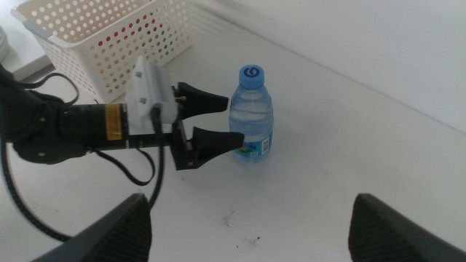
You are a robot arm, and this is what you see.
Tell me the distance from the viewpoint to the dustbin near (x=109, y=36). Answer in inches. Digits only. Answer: 20.7
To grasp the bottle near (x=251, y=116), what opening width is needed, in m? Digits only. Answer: 0.060
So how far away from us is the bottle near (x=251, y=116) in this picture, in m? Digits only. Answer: 0.436
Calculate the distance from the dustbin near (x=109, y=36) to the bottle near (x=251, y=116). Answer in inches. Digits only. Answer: 10.7
